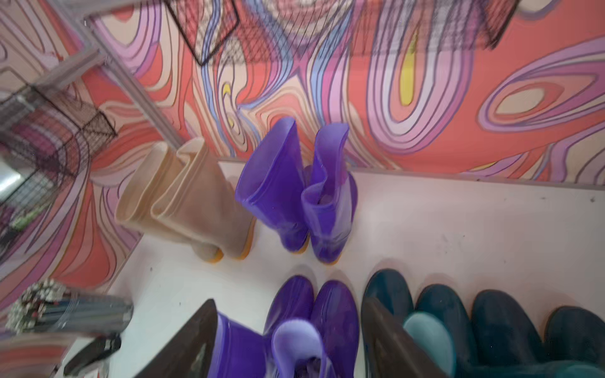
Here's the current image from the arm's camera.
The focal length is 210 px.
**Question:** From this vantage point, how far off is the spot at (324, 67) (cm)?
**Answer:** around 46.9 centimetres

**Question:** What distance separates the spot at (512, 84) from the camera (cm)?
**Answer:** around 38.8 centimetres

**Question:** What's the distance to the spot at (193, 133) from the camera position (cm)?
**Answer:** around 76.1 centimetres

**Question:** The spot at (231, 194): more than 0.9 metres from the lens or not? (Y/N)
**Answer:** N

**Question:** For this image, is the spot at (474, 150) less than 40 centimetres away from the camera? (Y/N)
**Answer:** N

